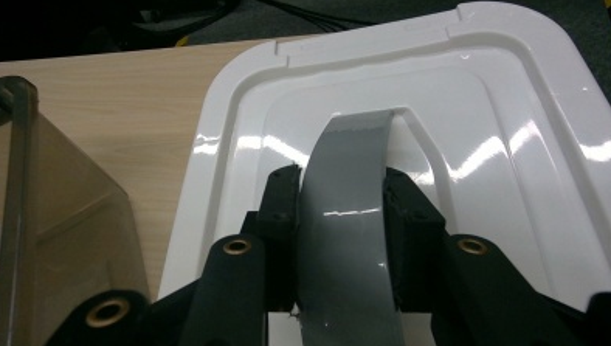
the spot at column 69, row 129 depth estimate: 40.9 cm
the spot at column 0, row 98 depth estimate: 23.8 cm
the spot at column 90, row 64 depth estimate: 48.5 cm
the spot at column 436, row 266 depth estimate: 7.4 cm
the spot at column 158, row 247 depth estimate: 28.6 cm
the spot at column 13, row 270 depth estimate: 14.2 cm
